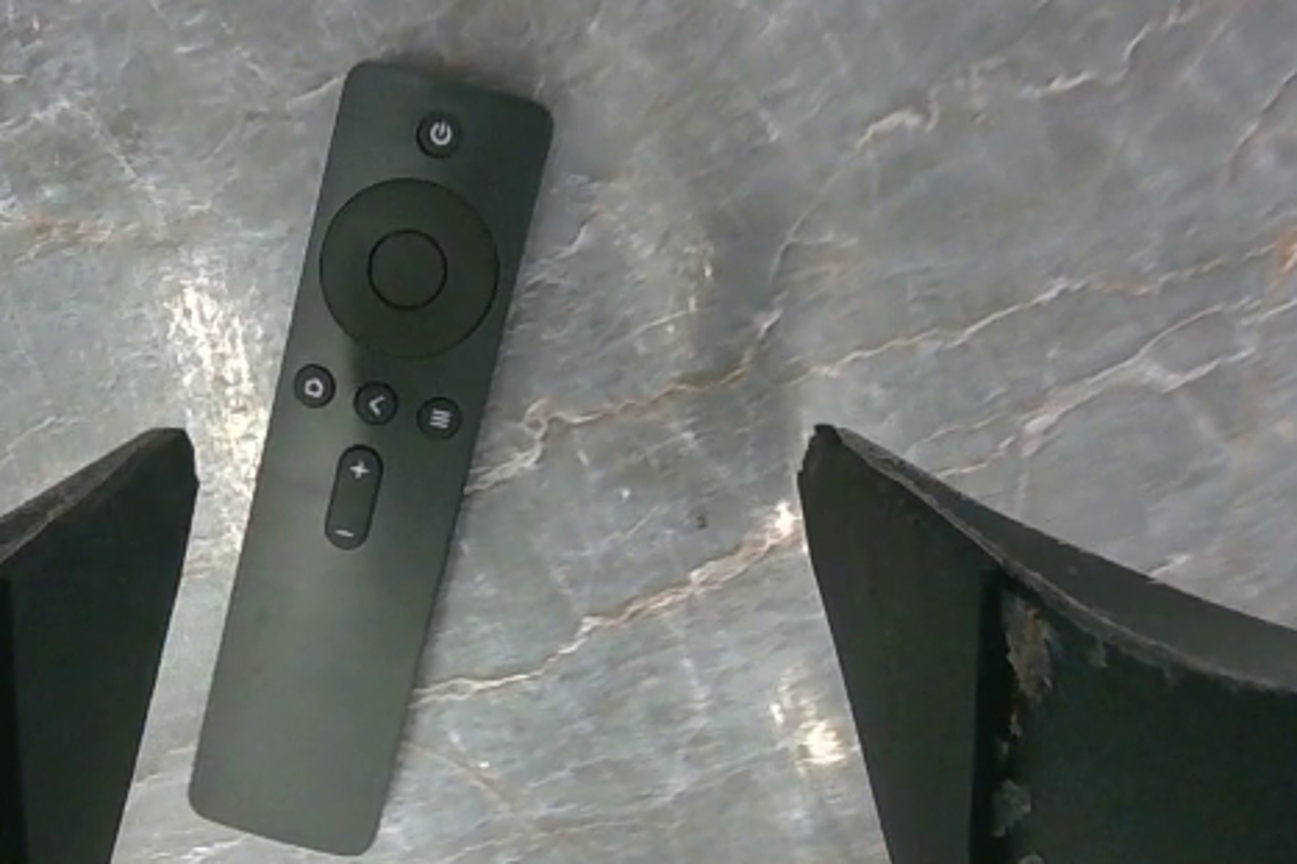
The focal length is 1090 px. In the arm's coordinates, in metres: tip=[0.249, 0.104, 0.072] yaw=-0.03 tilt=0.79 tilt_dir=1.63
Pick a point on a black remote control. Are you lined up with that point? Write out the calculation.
Black remote control: at (437, 162)
Where the gripper would land, going straight down: (521, 389)
Offset right in the image ≈ -0.013 m
Offset up in the image ≈ 0.043 m
Image right, in the arm's axes = (cos(yaw), sin(yaw)) = (cos(-0.03), sin(-0.03)) = (1.000, -0.030)
Image up, in the arm's axes = (-sin(yaw), cos(yaw)) = (0.030, 1.000)
Move = offset right × image right + offset up × image up = -0.013 × (1.000, -0.030) + 0.043 × (0.030, 1.000) = (-0.012, 0.043) m
Goal = tip + move = (0.249, 0.104) + (-0.012, 0.043) = (0.237, 0.147) m
Distance to move = √((-0.012)² + 0.043²) = 0.045 m
Lined up (within 0.02 m)? 0.045 ≥ 0.02, so no
